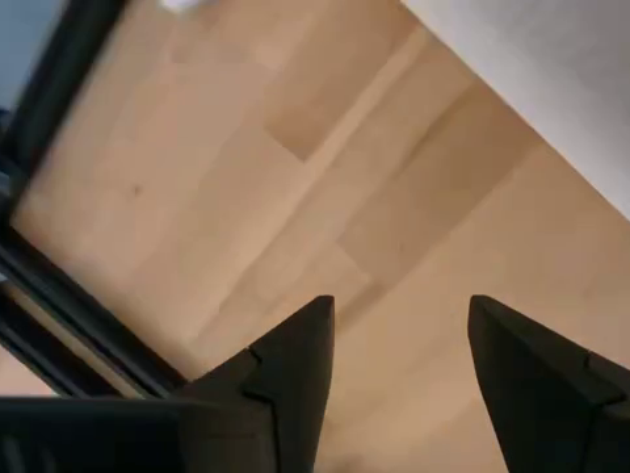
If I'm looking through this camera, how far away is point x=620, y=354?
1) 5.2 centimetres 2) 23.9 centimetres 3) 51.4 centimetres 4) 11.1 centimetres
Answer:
2
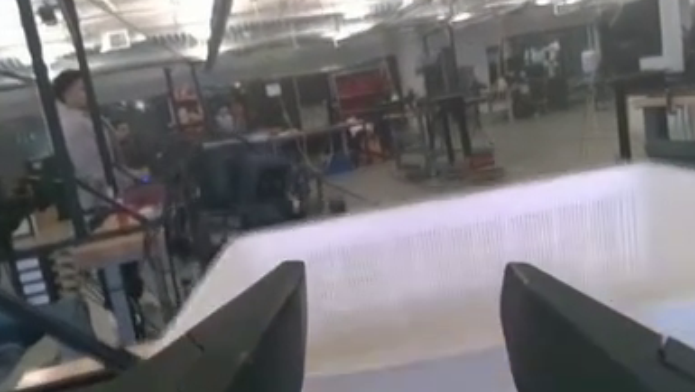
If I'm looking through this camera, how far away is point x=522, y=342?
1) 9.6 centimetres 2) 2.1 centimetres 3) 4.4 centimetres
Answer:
1
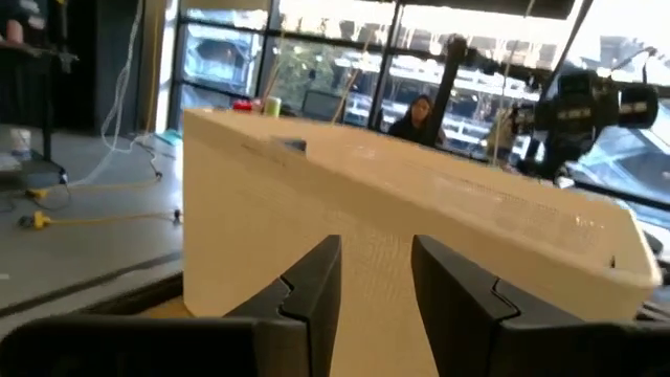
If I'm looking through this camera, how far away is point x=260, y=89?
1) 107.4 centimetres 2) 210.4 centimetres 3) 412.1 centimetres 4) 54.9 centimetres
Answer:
3
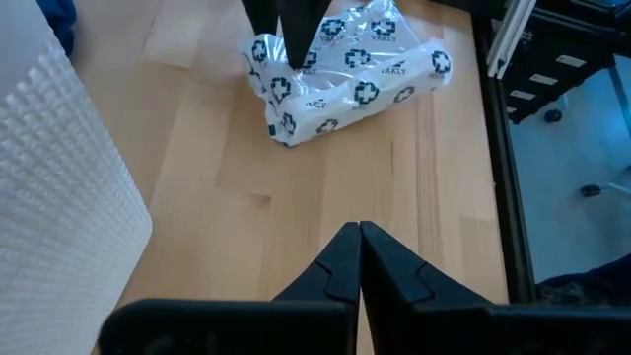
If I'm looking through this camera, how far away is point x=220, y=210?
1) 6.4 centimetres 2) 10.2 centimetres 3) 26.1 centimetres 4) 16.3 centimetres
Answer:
3
